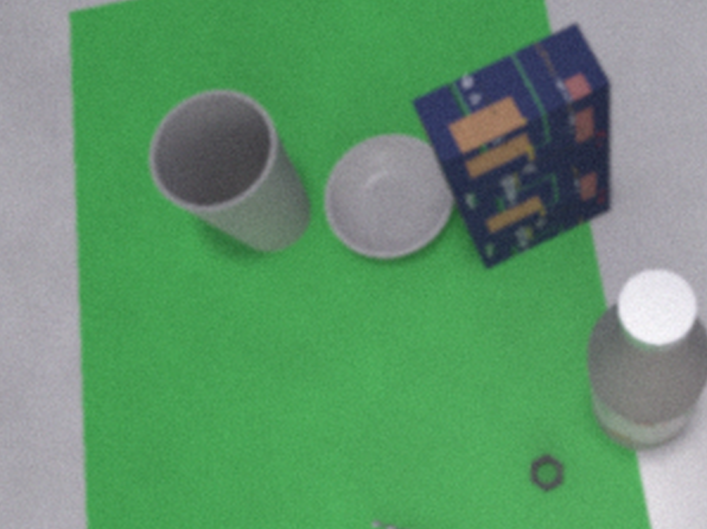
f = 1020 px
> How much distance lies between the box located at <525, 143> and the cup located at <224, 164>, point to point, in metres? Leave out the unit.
0.237
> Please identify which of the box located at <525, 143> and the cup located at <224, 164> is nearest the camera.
box
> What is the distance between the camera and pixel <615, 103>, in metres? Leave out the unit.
0.665
